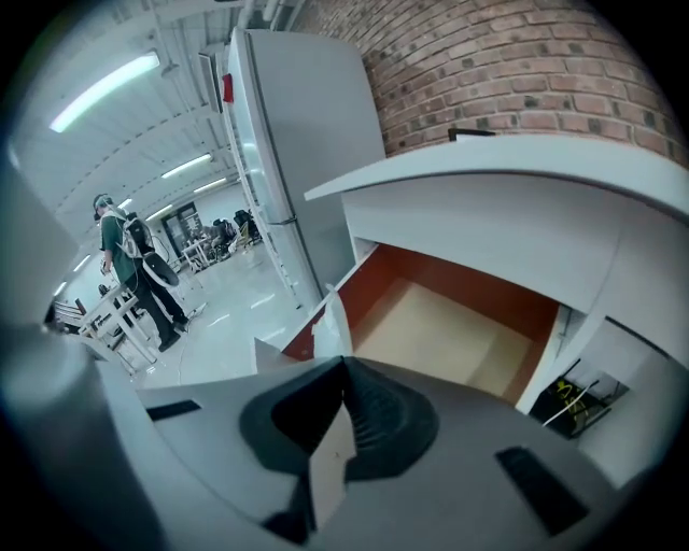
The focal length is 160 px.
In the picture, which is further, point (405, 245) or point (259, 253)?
point (259, 253)

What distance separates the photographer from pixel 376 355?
0.27m

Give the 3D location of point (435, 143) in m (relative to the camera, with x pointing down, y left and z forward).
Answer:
(-0.528, -0.342, 0.485)

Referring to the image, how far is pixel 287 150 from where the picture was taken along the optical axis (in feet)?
1.42

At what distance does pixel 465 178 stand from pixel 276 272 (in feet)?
7.48

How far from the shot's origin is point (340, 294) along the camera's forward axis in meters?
0.30

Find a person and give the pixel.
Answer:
(129, 268)

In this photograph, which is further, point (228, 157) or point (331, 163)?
point (228, 157)

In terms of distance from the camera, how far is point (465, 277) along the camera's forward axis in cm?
20.7

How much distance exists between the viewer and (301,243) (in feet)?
1.89

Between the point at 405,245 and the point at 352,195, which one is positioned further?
the point at 352,195

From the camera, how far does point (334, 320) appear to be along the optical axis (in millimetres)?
128

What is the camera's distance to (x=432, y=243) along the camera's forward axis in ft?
0.51

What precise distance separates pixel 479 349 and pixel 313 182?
638 millimetres

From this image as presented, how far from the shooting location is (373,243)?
0.31 meters

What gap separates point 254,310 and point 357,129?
1.67 metres

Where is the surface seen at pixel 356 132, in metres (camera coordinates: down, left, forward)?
(-0.591, -0.034, 0.532)

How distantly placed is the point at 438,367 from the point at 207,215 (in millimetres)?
5934
